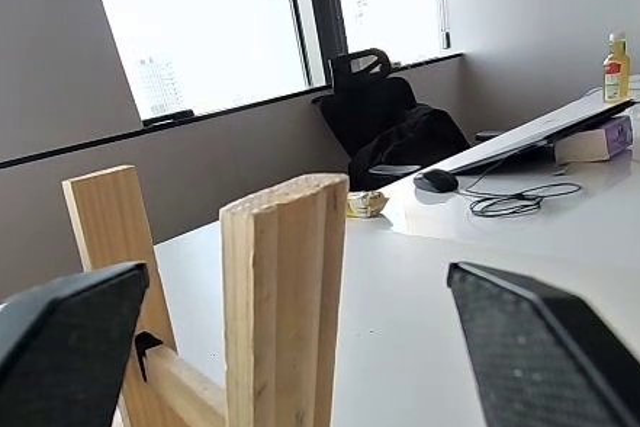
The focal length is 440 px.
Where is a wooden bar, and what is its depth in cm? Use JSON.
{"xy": [283, 233], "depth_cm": 11.8}
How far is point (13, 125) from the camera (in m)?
1.260
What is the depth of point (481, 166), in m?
0.905
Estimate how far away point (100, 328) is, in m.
0.082
